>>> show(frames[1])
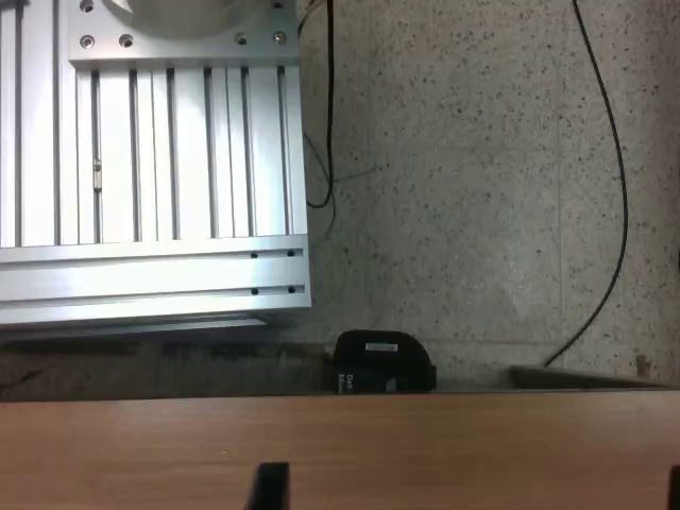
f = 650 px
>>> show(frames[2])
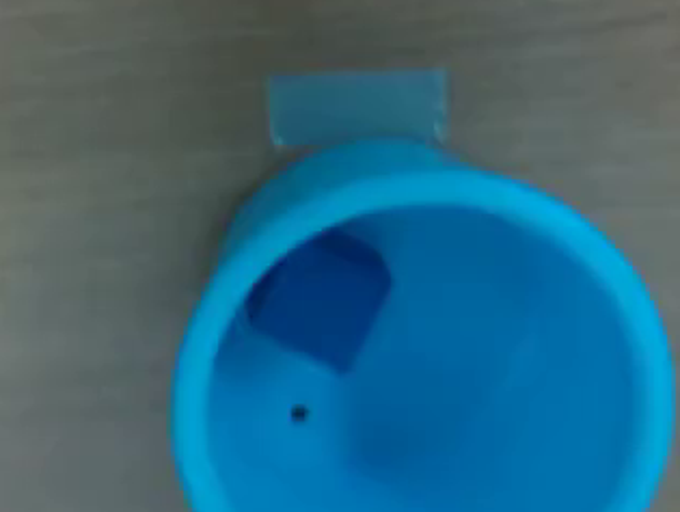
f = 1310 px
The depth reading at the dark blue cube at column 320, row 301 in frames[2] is 303 mm.
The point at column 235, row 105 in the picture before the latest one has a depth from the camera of 563 mm.
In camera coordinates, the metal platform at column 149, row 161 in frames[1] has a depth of 548 mm.
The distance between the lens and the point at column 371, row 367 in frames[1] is 895 mm.
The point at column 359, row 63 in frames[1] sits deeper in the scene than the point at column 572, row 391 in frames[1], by 781 mm.
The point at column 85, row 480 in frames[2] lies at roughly 344 mm from the camera.
